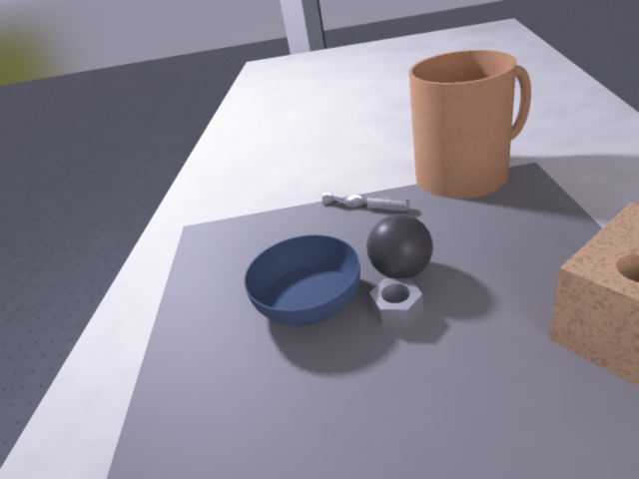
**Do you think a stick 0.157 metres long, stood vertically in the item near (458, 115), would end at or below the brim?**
No.

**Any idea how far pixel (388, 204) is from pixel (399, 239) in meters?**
0.110 metres.

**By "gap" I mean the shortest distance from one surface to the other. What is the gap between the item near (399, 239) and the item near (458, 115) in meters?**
0.090 metres.

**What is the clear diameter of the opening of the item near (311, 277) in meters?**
0.085 metres.

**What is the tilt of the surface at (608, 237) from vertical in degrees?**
90 degrees.

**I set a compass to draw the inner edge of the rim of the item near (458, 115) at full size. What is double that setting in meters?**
0.085 metres.

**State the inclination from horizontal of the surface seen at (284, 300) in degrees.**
0 degrees.

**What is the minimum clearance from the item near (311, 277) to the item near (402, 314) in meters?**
0.010 metres.

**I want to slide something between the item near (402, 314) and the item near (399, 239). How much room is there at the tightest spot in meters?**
0.004 metres.

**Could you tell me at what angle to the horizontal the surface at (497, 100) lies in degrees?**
90 degrees.

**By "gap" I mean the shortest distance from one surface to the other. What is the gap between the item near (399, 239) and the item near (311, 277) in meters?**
0.009 metres.

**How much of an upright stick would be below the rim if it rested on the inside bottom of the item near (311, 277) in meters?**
0.024 metres.

